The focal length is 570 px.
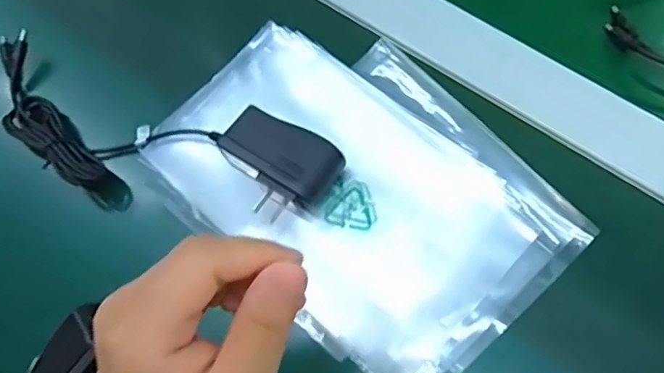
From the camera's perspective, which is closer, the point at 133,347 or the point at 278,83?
the point at 133,347

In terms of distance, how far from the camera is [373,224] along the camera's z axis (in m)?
0.365

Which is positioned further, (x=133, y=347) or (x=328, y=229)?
(x=328, y=229)

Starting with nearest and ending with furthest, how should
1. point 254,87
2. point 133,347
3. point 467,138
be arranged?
point 133,347 < point 467,138 < point 254,87

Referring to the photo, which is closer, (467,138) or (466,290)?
(466,290)

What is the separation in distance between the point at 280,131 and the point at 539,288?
18.8 cm

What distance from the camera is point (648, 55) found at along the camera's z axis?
389mm

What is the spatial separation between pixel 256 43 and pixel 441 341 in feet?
0.812

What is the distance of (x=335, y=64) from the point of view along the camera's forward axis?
0.415m

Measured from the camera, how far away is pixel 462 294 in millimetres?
341

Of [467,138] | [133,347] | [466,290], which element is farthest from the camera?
[467,138]

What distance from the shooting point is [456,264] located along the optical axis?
349 millimetres

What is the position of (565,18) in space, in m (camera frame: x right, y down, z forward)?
(0.327, -0.233, 0.783)

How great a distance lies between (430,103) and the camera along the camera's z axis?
0.397 meters

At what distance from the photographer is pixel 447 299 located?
1.120 feet

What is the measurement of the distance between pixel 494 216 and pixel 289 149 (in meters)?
0.135

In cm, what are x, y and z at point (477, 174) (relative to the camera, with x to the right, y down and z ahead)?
(9.6, -0.8, 36.7)

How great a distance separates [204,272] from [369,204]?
0.186m

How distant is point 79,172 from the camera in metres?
0.395

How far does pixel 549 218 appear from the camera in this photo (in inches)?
13.82

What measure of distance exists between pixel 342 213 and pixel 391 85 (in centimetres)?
10.3

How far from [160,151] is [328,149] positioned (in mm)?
122

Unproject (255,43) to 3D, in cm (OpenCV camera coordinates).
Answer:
(-5.3, -10.2, 42.9)
